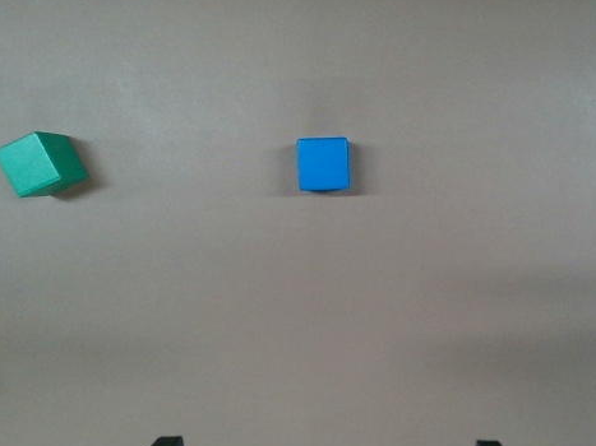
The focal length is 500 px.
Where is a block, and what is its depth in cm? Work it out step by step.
Pixel: (40, 162)
Edges: (28, 136), (54, 192)
Apparent size = sqrt((54 - 28)^2 + (192 - 136)^2) = 62 px
True size ≈ 5.7 cm
Depth = focal length * true size / apparent size = 500 * 5.7 / 62 = 46.0 cm
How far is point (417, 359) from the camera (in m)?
0.57
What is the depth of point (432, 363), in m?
0.57
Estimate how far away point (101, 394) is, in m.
0.58
